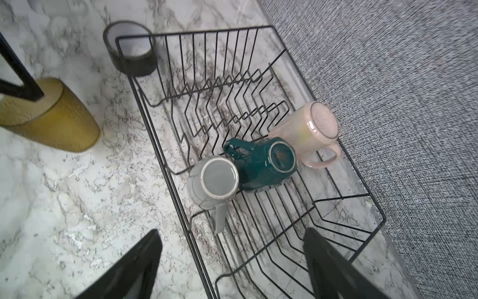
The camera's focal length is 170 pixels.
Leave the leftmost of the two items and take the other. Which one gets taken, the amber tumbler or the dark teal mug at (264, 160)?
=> the dark teal mug
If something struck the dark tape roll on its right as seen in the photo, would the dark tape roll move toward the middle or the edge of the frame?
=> the edge
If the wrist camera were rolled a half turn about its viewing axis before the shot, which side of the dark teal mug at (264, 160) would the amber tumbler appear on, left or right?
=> right
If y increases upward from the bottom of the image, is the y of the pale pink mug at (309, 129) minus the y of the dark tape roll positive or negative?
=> negative
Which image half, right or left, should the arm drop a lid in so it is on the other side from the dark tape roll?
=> right
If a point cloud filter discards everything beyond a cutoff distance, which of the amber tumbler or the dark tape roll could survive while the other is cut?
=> the amber tumbler
